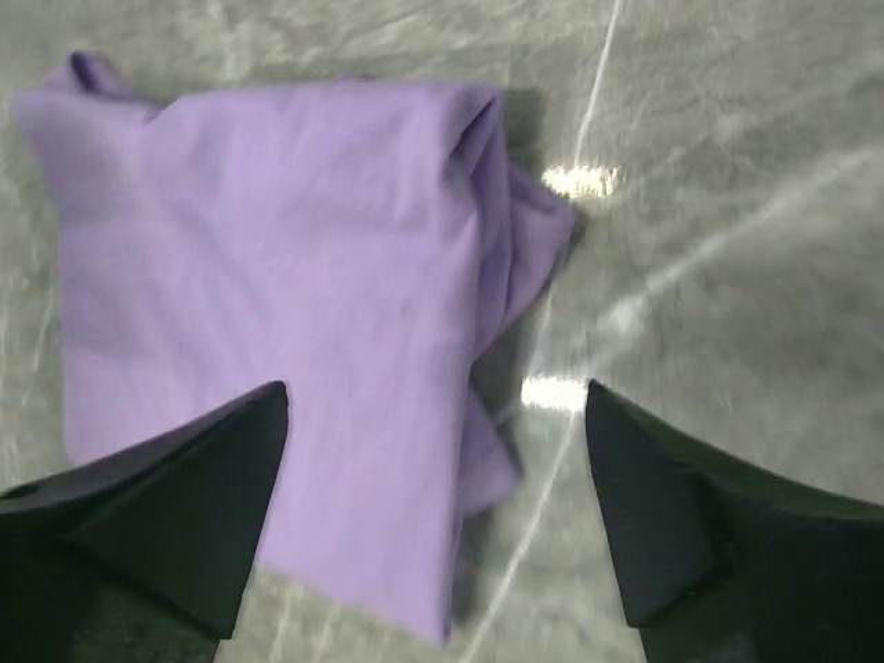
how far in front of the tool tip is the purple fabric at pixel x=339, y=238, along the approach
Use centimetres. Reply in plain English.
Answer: Along the tool axis, the purple fabric at pixel x=339, y=238 sits beyond the tool tip by 7.3 centimetres.
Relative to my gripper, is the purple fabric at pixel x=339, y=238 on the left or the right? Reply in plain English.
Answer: For alignment with the purple fabric at pixel x=339, y=238, the direction of travel is left.
